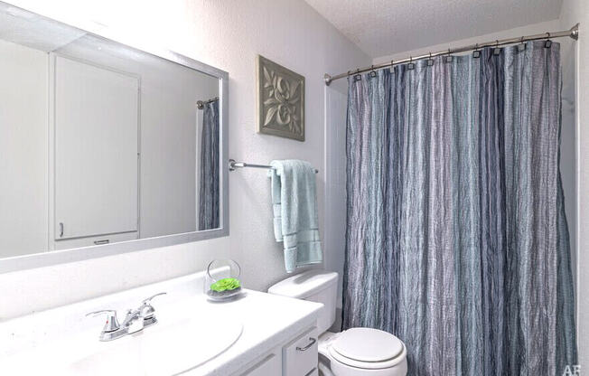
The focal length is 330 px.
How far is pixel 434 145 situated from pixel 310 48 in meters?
0.98

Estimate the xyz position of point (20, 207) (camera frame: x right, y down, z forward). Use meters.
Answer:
(-0.72, 0.05, 0.87)

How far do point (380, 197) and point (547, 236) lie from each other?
2.78 feet

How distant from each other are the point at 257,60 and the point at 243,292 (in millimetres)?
1116

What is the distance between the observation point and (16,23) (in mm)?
874

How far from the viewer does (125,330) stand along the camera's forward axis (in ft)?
3.14

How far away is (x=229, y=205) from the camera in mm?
1513

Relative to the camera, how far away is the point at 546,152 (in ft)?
5.39

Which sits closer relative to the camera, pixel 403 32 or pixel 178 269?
pixel 178 269

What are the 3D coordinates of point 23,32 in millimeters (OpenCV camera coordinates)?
(-731, -420, 885)

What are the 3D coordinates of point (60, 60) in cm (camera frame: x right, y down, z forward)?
(-68, -37, 95)

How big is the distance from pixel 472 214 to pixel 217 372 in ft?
5.11

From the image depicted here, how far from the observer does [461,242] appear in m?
1.83

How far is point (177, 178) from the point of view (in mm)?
1297

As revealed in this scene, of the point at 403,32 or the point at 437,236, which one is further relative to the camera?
the point at 403,32

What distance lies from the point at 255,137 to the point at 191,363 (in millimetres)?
1065

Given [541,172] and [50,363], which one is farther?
[541,172]

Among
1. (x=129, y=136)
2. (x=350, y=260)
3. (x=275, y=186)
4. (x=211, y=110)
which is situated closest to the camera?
(x=129, y=136)

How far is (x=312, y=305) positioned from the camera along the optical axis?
119cm

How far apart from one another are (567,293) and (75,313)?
6.82 feet

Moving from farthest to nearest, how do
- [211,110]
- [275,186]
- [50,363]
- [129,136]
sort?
[275,186] > [211,110] > [129,136] > [50,363]

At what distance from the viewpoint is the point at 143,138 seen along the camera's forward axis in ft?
3.86

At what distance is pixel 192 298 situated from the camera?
1.26 meters
